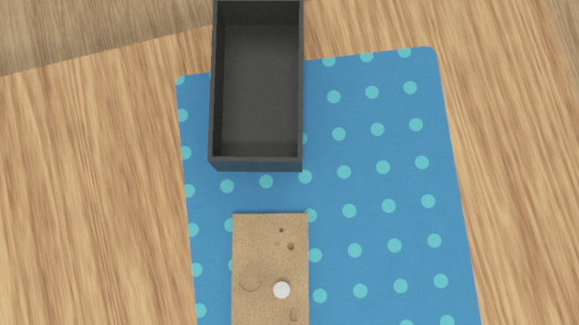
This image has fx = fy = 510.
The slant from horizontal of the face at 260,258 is 0°.
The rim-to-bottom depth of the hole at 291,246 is 0.2 inches.
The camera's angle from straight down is 11°.
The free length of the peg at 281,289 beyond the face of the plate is 0.4 inches.
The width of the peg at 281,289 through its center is 0.8 inches.
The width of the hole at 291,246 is 0.4 inches.
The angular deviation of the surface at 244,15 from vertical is 0°.
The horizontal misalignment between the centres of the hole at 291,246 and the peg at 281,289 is 2.1 inches.
